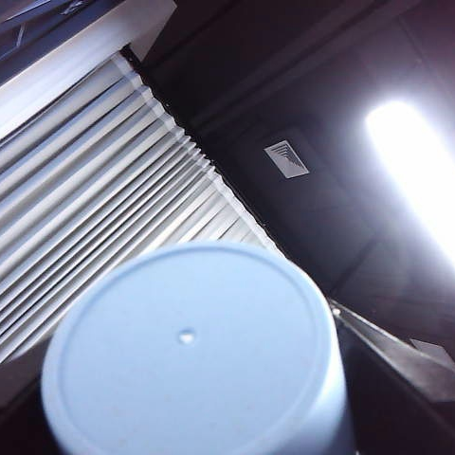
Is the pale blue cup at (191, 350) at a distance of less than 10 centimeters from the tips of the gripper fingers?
yes
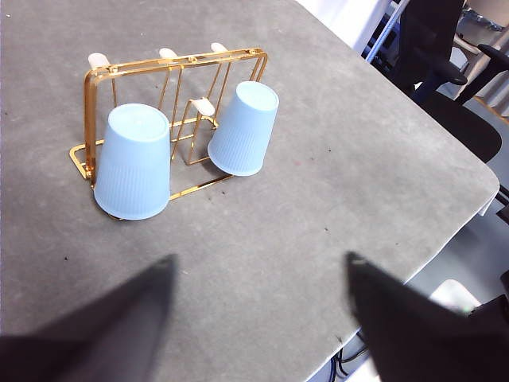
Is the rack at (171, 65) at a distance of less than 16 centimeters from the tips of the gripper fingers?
no
